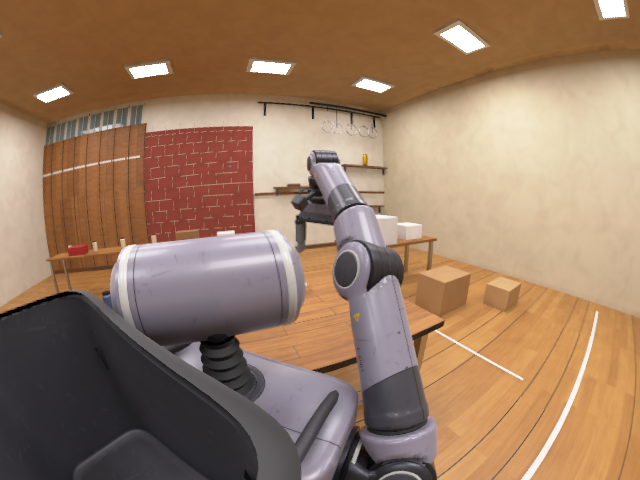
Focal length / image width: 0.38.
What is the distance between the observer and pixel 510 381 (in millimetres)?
1310

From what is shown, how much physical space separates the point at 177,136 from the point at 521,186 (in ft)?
23.882

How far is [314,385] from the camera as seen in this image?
0.289 meters

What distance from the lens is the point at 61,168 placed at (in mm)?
3342

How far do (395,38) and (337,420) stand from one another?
4.521 metres

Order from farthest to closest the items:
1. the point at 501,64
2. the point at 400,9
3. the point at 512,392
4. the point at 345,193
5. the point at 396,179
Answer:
the point at 396,179, the point at 501,64, the point at 400,9, the point at 512,392, the point at 345,193

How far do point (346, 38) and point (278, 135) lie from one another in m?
3.117

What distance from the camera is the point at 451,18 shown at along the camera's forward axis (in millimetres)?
2007

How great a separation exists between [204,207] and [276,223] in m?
1.843

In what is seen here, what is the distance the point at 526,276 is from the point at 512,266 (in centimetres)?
36.3

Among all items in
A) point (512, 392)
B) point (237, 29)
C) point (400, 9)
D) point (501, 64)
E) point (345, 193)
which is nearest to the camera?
point (345, 193)

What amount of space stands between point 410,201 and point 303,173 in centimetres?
294.1

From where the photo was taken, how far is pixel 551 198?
8.816 feet

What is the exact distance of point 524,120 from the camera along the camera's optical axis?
9.359ft

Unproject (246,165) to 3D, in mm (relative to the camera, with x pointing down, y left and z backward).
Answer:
(-1788, 1764, -5420)

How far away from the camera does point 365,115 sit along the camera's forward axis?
641.8 cm

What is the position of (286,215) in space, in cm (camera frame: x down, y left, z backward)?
(-62.3, 85.2, -607.4)

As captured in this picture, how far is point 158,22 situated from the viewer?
1.805 metres

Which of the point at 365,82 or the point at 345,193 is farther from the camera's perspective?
the point at 365,82

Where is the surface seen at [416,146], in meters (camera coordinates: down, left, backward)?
(-2.431, -2.509, -5.608)

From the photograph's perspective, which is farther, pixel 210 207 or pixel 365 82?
pixel 210 207

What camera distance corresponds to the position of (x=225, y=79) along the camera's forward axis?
162.65 inches
